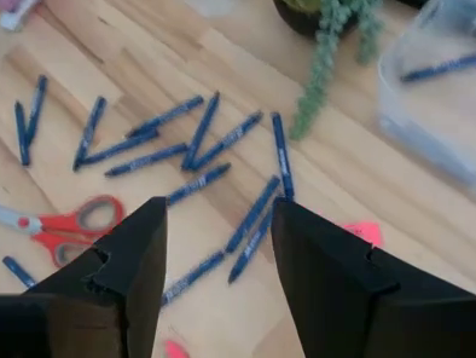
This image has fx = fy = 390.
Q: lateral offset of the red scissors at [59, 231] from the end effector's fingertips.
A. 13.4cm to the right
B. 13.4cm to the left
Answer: B.
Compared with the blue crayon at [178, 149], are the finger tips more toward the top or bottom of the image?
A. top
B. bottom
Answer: B.
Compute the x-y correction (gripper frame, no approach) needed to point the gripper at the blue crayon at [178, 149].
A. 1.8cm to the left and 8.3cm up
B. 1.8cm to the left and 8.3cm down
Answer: B.
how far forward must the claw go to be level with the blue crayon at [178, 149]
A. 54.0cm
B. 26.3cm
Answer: B.
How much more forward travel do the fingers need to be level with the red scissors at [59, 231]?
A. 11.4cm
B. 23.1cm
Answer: B.
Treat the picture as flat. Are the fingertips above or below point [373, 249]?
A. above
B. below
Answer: A.
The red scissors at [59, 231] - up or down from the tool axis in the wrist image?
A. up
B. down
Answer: B.
